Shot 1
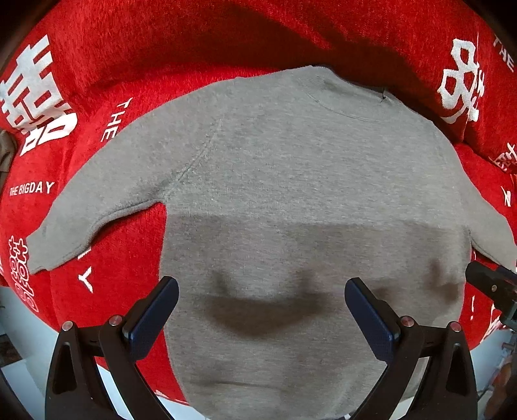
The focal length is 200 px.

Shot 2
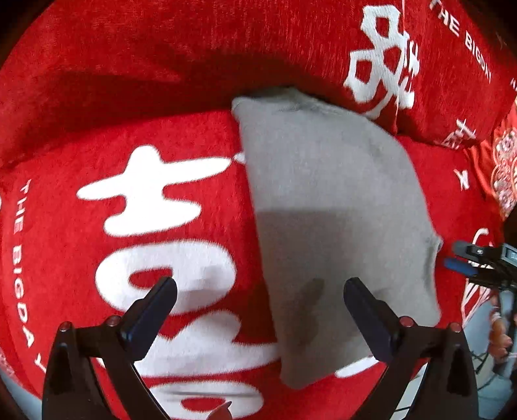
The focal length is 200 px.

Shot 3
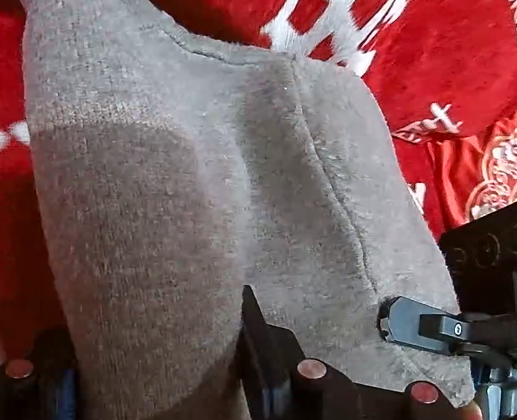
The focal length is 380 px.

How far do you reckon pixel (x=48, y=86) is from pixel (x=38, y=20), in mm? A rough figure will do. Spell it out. twenty-seven millimetres
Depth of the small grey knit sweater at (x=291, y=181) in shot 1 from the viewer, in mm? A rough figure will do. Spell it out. two hundred millimetres
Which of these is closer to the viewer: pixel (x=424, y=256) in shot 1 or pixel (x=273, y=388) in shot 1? pixel (x=273, y=388) in shot 1
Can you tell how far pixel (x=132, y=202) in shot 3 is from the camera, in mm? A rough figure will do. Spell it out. ninety-one millimetres
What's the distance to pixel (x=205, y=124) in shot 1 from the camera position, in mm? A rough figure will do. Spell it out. two hundred nine millimetres
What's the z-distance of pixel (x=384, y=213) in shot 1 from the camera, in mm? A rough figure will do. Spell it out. one hundred ninety-eight millimetres
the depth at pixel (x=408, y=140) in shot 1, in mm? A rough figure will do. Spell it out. two hundred thirteen millimetres
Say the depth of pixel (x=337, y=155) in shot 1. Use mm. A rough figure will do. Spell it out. two hundred five millimetres
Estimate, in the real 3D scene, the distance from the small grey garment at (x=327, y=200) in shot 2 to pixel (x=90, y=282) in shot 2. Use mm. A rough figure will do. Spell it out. two hundred forty-one millimetres
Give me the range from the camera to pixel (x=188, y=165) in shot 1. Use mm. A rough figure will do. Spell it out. two hundred millimetres
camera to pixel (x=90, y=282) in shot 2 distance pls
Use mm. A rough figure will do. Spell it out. one hundred thirty-nine millimetres
